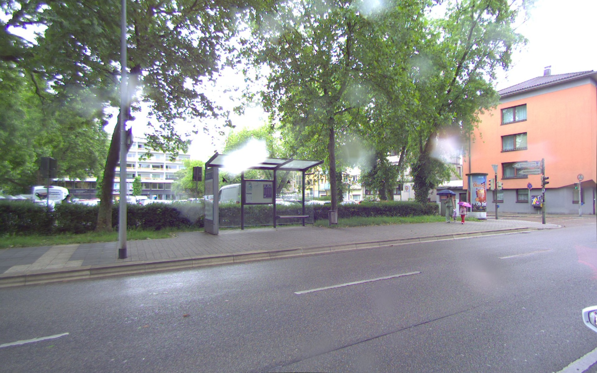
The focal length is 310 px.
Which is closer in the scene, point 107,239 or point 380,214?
point 107,239

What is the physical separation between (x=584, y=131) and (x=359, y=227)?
27.2m

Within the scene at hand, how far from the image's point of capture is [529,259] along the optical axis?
7323 millimetres

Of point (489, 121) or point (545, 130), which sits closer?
point (545, 130)

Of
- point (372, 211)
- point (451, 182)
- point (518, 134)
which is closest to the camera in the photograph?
point (372, 211)

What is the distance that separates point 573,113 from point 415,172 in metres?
18.3

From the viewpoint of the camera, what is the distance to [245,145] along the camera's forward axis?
41.7 m

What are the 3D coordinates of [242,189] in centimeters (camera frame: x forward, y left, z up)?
(1296, 245, -3)

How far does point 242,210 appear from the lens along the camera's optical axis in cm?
1505

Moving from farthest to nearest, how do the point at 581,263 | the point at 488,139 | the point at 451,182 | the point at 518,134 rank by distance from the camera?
the point at 451,182 > the point at 488,139 > the point at 518,134 > the point at 581,263

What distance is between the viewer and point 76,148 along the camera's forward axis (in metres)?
49.0

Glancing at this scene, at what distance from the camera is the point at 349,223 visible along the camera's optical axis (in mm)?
14023

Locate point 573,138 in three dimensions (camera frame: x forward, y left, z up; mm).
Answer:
(27519, -24477, 4343)

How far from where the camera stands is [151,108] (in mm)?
15055

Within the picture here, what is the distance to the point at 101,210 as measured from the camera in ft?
35.4

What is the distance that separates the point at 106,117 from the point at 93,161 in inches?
1402

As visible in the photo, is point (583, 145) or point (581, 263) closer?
point (581, 263)

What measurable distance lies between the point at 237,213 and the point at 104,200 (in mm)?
5558

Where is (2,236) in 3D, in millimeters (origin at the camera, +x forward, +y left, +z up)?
(9155, 8930, -1362)

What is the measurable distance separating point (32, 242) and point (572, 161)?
3730 centimetres

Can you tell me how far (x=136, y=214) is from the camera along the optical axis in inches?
485

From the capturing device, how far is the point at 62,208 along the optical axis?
36.7ft

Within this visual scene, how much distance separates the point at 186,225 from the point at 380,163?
19.0 meters
